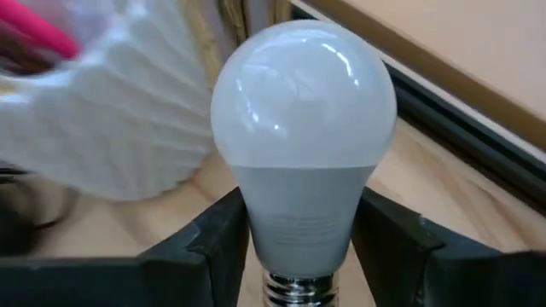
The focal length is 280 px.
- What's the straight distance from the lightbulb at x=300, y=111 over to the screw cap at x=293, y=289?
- Somewhere around 5.8cm.
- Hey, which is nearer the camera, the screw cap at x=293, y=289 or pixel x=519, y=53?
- That would be the screw cap at x=293, y=289.
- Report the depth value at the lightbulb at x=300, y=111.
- I'd say 7.1cm.
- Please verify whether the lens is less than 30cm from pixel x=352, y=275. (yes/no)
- yes
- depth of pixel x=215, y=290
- Close to 6.3cm.
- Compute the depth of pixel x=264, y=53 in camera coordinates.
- It's about 7.3cm away.
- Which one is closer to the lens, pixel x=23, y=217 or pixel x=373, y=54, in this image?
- Pixel x=373, y=54, it seems.
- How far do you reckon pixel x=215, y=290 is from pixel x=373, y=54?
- It's about 7.4cm.
